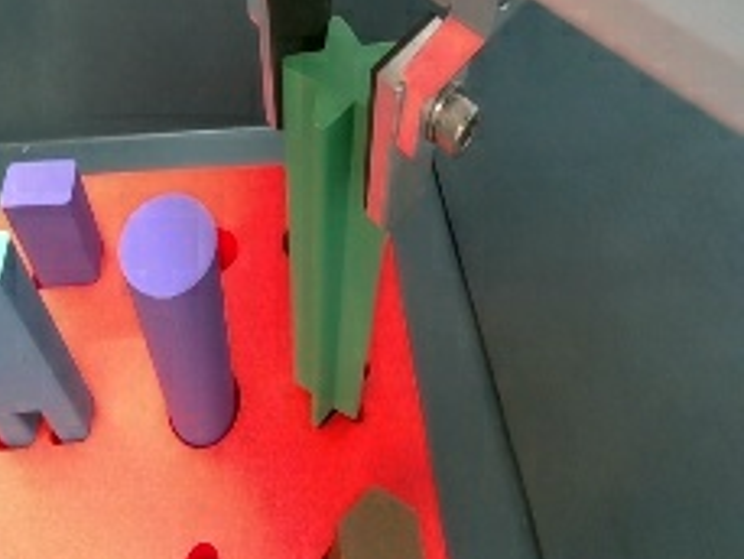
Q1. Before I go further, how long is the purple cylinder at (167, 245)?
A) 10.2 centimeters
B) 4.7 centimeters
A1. A)

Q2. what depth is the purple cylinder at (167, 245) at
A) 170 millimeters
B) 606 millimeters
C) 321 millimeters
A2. A)

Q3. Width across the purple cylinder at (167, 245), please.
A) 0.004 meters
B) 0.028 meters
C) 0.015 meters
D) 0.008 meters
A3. B)

